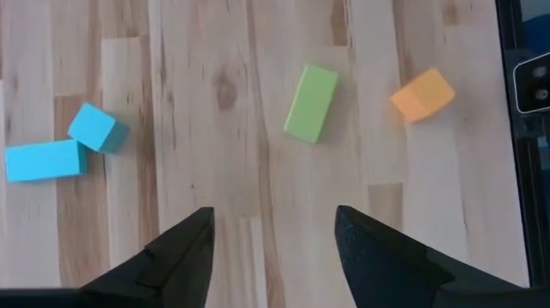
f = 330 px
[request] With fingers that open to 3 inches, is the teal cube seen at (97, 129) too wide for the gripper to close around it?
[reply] no
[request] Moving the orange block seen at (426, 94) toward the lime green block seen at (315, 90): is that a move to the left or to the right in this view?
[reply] left
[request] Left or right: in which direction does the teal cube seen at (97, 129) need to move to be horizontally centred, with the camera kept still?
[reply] right
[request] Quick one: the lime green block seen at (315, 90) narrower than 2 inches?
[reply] yes
